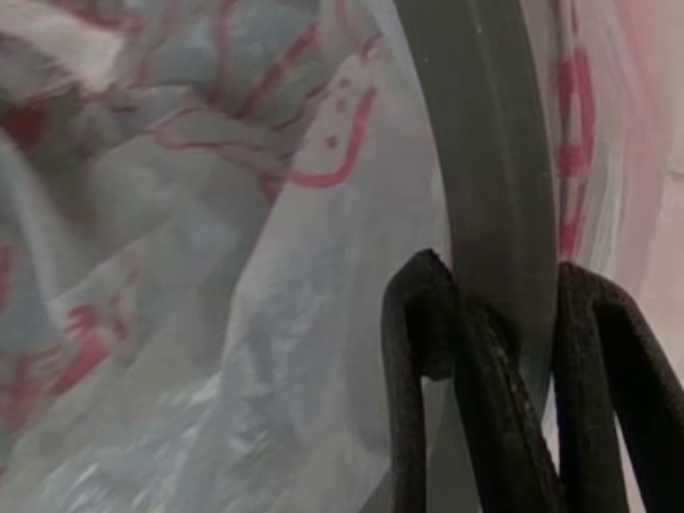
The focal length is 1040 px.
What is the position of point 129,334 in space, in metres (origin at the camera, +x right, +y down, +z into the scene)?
(-0.041, 0.016, 0.209)

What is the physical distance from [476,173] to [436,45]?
0.015 metres

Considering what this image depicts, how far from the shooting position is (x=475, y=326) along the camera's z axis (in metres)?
0.121

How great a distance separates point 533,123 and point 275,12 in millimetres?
144

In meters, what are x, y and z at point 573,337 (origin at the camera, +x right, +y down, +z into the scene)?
(0.027, 0.009, 0.116)

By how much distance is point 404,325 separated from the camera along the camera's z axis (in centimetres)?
12.4

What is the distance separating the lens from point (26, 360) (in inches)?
8.35

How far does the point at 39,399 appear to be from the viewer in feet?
0.686

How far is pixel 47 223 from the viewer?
8.84 inches

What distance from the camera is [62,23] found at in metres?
0.252

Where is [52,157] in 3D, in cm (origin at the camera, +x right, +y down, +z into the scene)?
(-6.3, -2.1, 23.8)

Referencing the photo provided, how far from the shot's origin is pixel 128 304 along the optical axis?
0.700 ft

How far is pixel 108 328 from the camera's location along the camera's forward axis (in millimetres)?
211

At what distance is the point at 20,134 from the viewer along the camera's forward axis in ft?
0.792
